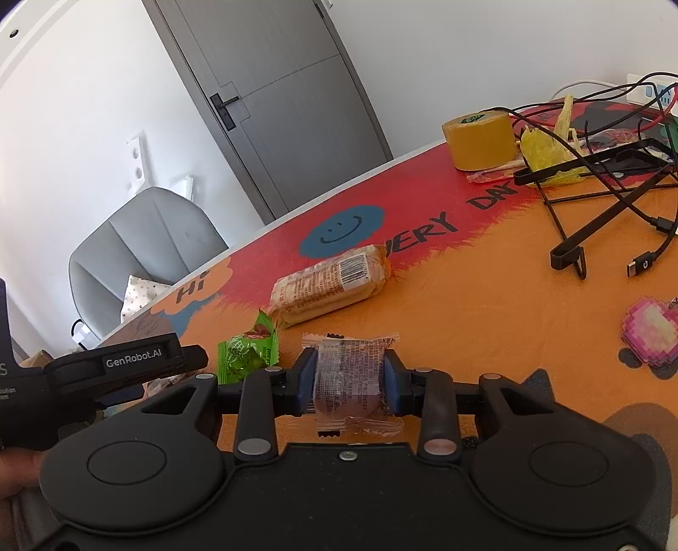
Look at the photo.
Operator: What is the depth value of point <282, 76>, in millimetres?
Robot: 1442
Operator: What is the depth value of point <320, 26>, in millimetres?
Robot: 1337
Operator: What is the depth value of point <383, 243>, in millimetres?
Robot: 270
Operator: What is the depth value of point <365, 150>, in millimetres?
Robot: 1775
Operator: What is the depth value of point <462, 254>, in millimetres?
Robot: 215
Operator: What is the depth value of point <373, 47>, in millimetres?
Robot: 1150
